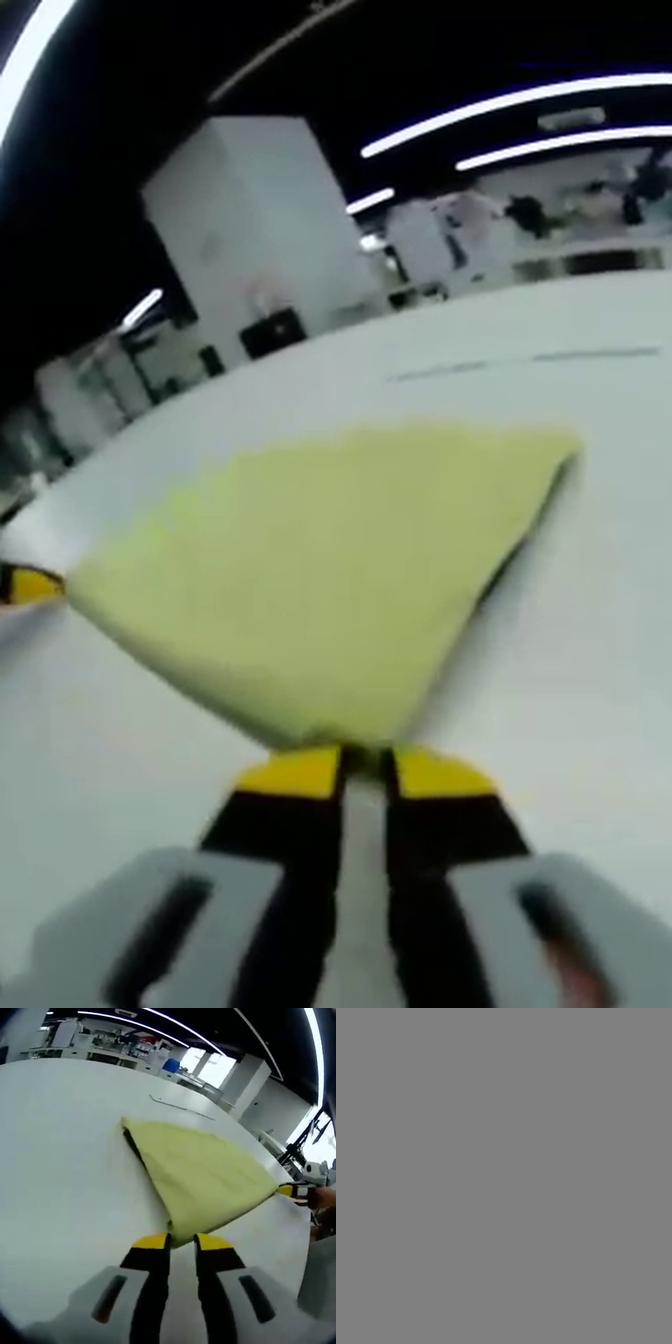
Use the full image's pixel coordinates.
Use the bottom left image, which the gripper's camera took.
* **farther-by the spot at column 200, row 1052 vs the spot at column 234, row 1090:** 1.530 metres.
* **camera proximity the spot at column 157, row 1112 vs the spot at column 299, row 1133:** The spot at column 157, row 1112.
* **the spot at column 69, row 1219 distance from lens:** 0.100 metres.
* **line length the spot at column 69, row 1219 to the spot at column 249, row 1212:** 0.243 metres.
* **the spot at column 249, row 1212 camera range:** 0.211 metres.
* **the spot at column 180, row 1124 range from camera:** 0.342 metres.
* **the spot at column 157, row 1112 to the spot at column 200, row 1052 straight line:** 7.495 metres.
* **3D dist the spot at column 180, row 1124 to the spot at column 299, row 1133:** 4.911 metres.
